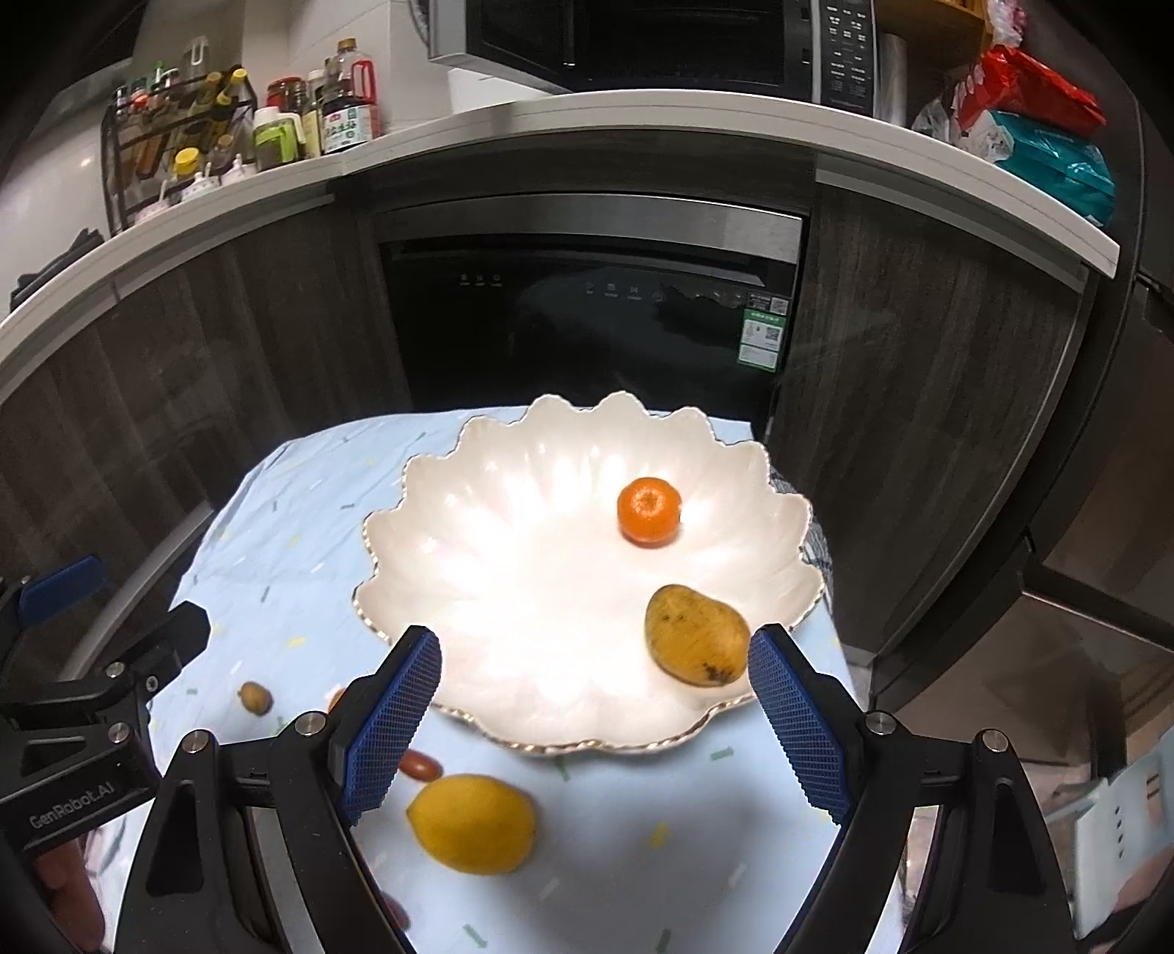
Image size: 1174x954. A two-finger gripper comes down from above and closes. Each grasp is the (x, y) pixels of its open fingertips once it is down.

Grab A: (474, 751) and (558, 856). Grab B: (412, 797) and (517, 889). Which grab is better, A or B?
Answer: B

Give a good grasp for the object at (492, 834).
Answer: [[436, 767], [525, 889]]

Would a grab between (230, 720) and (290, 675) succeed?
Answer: Yes

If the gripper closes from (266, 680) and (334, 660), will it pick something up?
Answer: No

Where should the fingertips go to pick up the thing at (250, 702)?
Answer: [[247, 727], [274, 677]]

